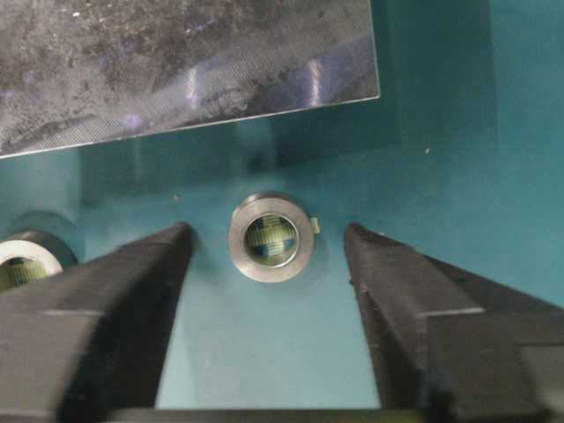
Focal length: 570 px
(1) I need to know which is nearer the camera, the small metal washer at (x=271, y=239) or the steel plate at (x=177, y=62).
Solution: the steel plate
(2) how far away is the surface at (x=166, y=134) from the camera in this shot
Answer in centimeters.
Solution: 16.2 centimeters
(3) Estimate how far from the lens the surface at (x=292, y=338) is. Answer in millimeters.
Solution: 179 millimeters
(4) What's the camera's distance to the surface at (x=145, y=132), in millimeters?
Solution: 138 millimeters
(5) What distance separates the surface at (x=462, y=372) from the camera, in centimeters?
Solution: 7.4 centimeters
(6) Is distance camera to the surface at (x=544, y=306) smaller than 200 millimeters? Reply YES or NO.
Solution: YES
